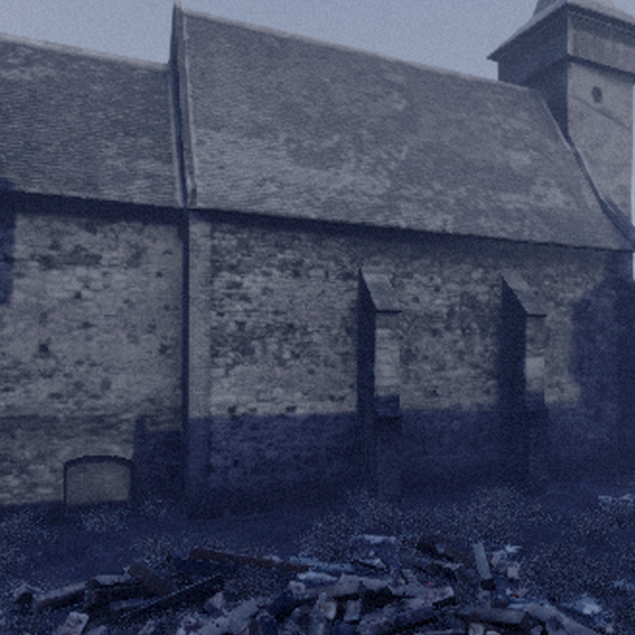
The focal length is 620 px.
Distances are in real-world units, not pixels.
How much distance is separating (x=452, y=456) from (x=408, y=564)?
6.64m

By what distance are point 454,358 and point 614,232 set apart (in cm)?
693

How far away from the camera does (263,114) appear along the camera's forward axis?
55.2 ft

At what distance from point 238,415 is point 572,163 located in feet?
46.2

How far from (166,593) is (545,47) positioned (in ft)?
69.7

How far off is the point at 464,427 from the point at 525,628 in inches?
386

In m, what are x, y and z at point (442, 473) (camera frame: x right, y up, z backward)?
(3.38, -4.18, -15.95)

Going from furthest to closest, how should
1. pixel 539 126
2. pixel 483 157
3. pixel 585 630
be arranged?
pixel 539 126 → pixel 483 157 → pixel 585 630

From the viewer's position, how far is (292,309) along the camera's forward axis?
1490 centimetres

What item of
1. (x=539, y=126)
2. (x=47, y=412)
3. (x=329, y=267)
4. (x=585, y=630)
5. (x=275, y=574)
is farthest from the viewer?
(x=539, y=126)

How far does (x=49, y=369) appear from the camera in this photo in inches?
541

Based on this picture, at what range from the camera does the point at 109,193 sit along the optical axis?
13.9m

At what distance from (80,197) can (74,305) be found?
92.6 inches

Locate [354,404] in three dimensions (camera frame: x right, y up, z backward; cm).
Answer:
(97, -219, -1526)

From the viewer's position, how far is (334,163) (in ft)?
54.5

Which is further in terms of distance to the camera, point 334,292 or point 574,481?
point 574,481

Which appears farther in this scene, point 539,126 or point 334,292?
point 539,126

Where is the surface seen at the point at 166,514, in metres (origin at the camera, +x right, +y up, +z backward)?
(-3.43, -4.60, -14.46)

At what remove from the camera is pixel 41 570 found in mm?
10771

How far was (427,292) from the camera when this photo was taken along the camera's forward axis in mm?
16135

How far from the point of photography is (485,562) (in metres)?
9.21

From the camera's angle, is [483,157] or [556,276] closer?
[556,276]

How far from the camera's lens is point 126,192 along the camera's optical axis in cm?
1412
